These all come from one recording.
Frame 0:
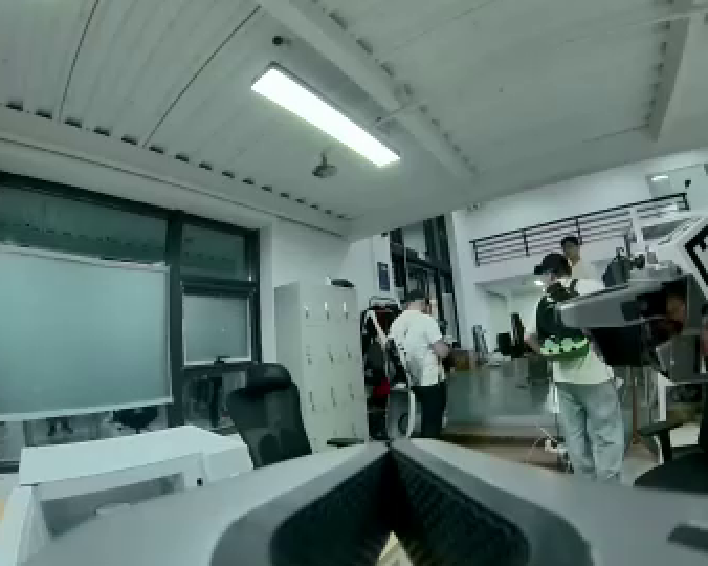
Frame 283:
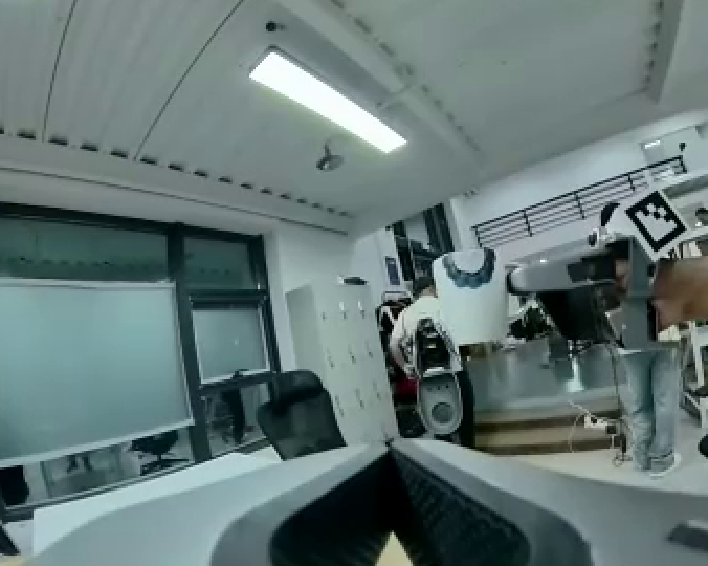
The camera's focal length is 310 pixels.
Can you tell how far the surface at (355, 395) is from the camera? 10.0 feet
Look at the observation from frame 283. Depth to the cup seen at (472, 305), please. 1.0 feet
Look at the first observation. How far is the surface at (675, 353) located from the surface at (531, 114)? 9.3 feet
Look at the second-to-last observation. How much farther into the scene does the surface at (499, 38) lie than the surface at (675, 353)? 4.4 feet
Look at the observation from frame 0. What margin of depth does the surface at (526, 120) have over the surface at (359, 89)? 1.1 feet
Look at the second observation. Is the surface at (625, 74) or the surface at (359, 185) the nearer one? the surface at (625, 74)
